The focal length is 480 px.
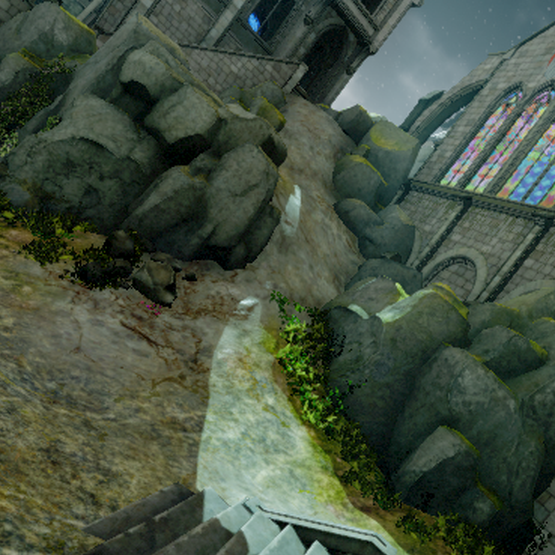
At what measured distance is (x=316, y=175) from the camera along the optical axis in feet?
78.2

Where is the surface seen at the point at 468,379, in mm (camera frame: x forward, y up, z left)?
(11878, -2691, -5027)

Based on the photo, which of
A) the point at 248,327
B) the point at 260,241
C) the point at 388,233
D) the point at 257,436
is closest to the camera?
the point at 257,436

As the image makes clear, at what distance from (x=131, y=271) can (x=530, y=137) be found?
1902 cm

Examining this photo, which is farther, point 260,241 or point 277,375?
point 260,241

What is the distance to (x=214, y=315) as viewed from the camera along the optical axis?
45.3 feet

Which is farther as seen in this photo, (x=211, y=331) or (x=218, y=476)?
(x=211, y=331)

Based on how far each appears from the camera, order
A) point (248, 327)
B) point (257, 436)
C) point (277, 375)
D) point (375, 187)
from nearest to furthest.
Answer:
point (257, 436)
point (277, 375)
point (248, 327)
point (375, 187)

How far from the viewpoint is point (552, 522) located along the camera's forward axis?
11430mm

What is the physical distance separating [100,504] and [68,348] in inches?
187

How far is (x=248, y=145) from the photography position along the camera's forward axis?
15900 millimetres

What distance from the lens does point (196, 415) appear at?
33.5 feet

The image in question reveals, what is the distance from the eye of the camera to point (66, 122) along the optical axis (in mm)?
16738

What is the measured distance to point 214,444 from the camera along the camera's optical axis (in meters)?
9.52

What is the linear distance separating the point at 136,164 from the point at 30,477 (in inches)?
482

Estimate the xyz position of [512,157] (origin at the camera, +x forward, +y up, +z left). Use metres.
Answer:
(22.35, 5.67, -11.21)

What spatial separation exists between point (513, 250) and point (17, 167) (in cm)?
1726

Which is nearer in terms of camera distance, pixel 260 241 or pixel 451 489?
pixel 451 489

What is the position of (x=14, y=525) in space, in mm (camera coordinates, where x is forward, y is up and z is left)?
(5061, -2559, 2657)

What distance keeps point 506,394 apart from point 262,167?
32.5 ft

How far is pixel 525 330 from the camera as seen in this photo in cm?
1381

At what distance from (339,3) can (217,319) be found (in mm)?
24101

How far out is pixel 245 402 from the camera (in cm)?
1155
